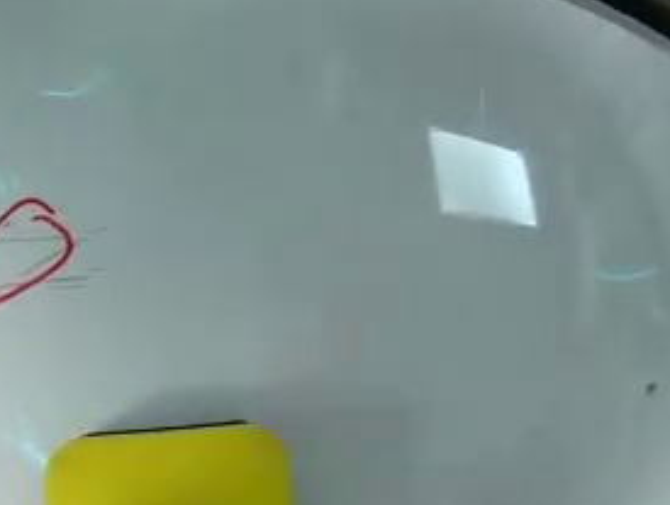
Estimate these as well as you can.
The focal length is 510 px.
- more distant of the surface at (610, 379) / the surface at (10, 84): The surface at (610, 379)
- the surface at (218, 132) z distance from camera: 0.141 m
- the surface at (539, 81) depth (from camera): 0.186 m
